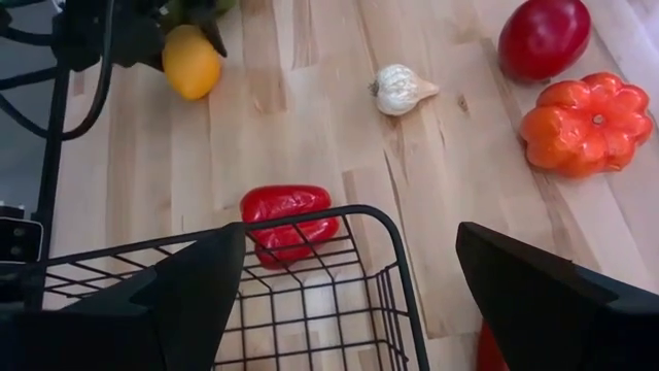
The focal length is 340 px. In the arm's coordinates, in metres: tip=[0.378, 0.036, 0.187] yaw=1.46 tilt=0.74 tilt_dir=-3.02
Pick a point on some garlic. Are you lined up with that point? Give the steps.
Garlic: pixel (399, 88)
Going straight down, the gripper lands at: (383, 278)
Gap right in the image ≈ 0.022 m
Gap up in the image ≈ 0.160 m
Image right, in the arm's axes = (cos(yaw), sin(yaw)) = (cos(1.46), sin(1.46)) = (0.111, 0.994)
Image up, in the arm's axes = (-sin(yaw), cos(yaw)) = (-0.994, 0.111)
Move = gap right · image right + gap up · image up = 0.022 · (0.111, 0.994) + 0.160 · (-0.994, 0.111) = (-0.157, 0.040) m
Goal = tip + move = (0.378, 0.036) + (-0.157, 0.040) = (0.221, 0.076) m
Distance to move = √((-0.157)² + 0.040²) = 0.162 m
Lined up (within 0.02 m)? 0.162 ≥ 0.02, so no
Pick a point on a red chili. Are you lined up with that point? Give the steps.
Red chili: pixel (273, 201)
Going straight down, the gripper lands at: (383, 278)
Gap right in the image ≈ -0.081 m
Gap up in the image ≈ 0.056 m
Image right, in the arm's axes = (cos(yaw), sin(yaw)) = (cos(1.46), sin(1.46)) = (0.111, 0.994)
Image up, in the arm's axes = (-sin(yaw), cos(yaw)) = (-0.994, 0.111)
Move = gap right · image right + gap up · image up = -0.081 · (0.111, 0.994) + 0.056 · (-0.994, 0.111) = (-0.065, -0.074) m
Goal = tip + move = (0.378, 0.036) + (-0.065, -0.074) = (0.313, -0.038) m
Distance to move = √((-0.065)² + (-0.074)²) = 0.098 m
Lined up (within 0.02 m)? 0.098 ≥ 0.02, so no
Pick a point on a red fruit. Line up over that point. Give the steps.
Red fruit: pixel (546, 32)
Going straight down, the gripper lands at: (383, 278)
Gap right in the image ≈ 0.143 m
Gap up in the image ≈ 0.190 m
Image right, in the arm's axes = (cos(yaw), sin(yaw)) = (cos(1.46), sin(1.46)) = (0.111, 0.994)
Image up, in the arm's axes = (-sin(yaw), cos(yaw)) = (-0.994, 0.111)
Move = gap right · image right + gap up · image up = 0.143 · (0.111, 0.994) + 0.190 · (-0.994, 0.111) = (-0.173, 0.163) m
Goal = tip + move = (0.378, 0.036) + (-0.173, 0.163) = (0.205, 0.199) m
Distance to move = √((-0.173)² + 0.163²) = 0.238 m
Lined up already (within 0.02 m)? 0.238 ≥ 0.02, so no
